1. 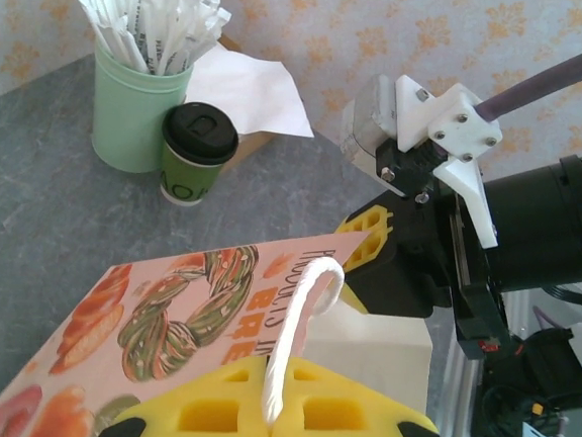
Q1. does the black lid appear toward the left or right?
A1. left

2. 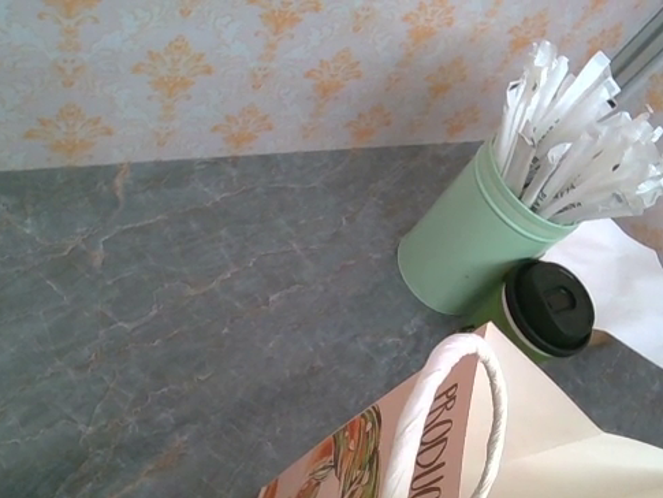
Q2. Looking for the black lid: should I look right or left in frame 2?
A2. right

